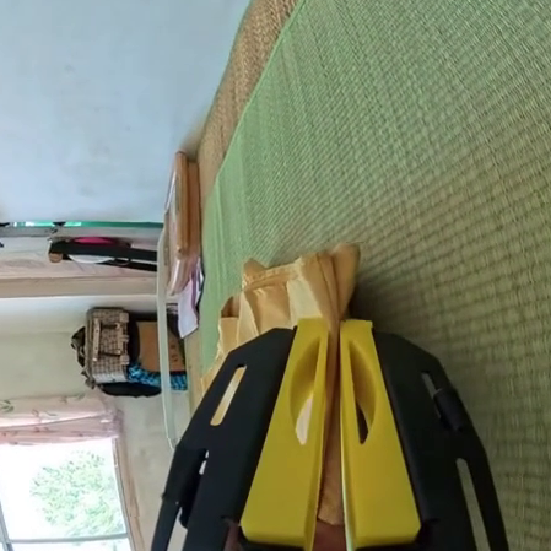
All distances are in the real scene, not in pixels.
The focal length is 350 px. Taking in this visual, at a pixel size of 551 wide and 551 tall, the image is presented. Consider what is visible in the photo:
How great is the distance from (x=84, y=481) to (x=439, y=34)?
12.797 feet

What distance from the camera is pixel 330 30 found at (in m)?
0.336

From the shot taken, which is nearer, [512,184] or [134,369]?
[512,184]

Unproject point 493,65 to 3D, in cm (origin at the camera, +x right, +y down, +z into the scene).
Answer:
(11.6, -12.5, 15.3)

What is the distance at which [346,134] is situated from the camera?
11.91 inches

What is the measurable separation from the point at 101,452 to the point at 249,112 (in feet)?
11.243

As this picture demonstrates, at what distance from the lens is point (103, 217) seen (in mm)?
1468

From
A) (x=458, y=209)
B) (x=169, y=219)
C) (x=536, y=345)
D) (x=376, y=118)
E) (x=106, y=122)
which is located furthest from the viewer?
(x=169, y=219)

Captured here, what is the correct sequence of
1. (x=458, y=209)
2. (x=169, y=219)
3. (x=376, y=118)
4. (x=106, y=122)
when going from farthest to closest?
(x=169, y=219) → (x=106, y=122) → (x=376, y=118) → (x=458, y=209)

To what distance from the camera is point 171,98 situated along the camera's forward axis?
0.913 metres

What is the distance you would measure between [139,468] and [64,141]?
2.947 meters

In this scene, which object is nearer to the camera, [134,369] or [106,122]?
[106,122]

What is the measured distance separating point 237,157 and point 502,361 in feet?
1.952

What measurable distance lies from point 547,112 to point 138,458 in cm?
357.4

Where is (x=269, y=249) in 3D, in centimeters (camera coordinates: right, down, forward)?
(-0.9, -3.5, 47.9)

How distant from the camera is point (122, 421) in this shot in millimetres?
2934

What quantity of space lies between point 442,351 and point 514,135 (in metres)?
0.129

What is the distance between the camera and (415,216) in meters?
0.216

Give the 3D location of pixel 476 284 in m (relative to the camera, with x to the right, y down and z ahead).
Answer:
(0.107, 0.002, 0.166)

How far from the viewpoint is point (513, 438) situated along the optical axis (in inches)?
5.20

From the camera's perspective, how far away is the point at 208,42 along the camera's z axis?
0.745 m

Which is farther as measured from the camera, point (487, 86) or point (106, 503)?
point (106, 503)

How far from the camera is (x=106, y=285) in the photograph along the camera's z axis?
2.364 metres
